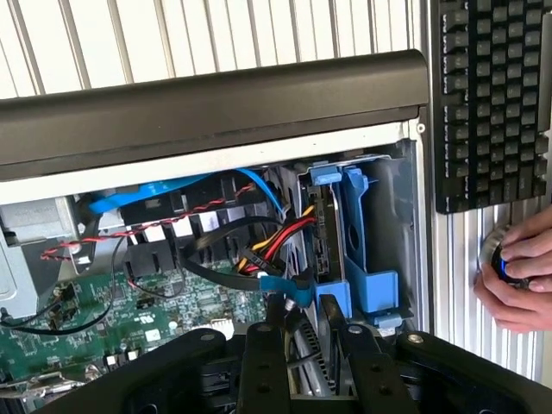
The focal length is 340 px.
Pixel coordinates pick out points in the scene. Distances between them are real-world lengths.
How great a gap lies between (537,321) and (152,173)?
17.68 inches

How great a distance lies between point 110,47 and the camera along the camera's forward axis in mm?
309

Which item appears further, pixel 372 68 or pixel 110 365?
pixel 110 365

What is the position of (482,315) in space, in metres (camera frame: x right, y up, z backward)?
(0.271, -0.137, -0.440)

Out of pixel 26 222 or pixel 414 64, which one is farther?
pixel 26 222

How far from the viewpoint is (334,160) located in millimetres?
205

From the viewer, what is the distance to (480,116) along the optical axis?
336mm

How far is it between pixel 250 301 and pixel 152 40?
274mm

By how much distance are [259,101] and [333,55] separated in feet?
0.680

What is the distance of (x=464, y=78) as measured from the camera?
0.324 meters

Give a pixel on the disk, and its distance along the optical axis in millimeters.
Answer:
(325,233), 211 millimeters

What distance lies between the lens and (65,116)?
160 millimetres

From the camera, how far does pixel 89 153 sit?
0.539 feet

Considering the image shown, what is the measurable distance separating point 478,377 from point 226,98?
15.0cm

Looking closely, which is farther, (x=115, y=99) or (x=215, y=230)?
(x=215, y=230)

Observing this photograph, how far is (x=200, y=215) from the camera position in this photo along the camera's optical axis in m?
0.250

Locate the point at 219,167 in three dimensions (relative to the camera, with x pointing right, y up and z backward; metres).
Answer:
(-0.029, 0.022, -0.176)

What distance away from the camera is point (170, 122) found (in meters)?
0.166
